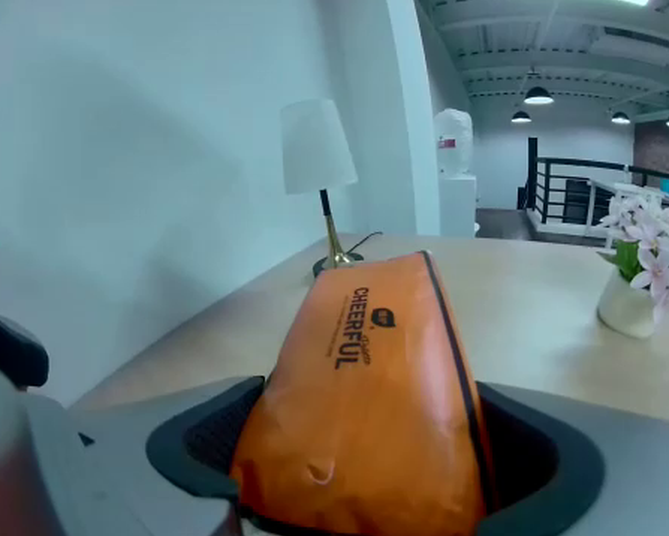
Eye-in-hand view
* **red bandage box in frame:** 0
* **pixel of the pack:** column 364, row 385
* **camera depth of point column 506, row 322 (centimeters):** 27.8
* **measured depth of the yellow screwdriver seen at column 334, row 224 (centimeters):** No yellow screwdriver in view
